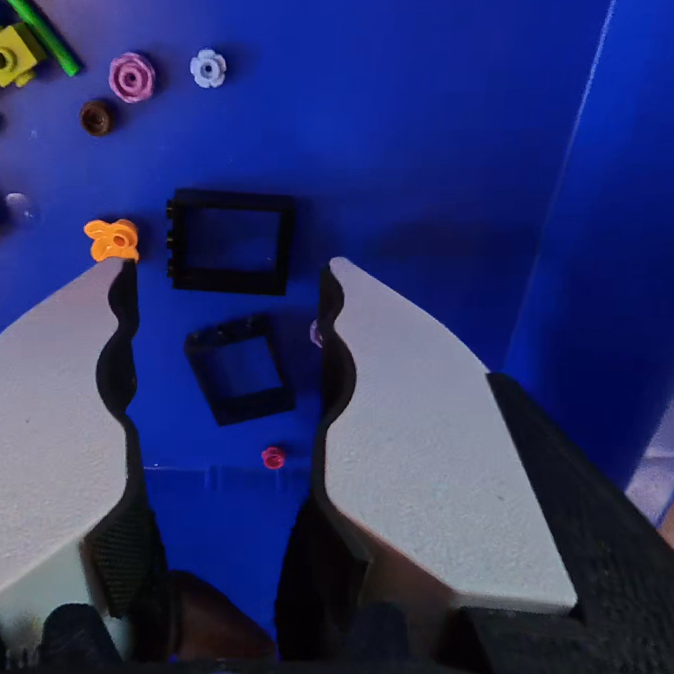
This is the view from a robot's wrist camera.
Which sits in front relative to the camera, pixel (427,379) or pixel (11,179)? pixel (427,379)
Which sits in front relative to the camera, pixel (113,124) or pixel (150,243)? pixel (113,124)
Which sits in front relative to the camera, pixel (543,111) or pixel (189,23)? pixel (189,23)
At what distance from the camera does pixel (622,153) appear (centimeters)? A rough figure will do. approximately 13 centimetres
Tell me the distance between pixel (113,124) and pixel (11,179). Use centimeters. A rough figure will do. approximately 3 centimetres
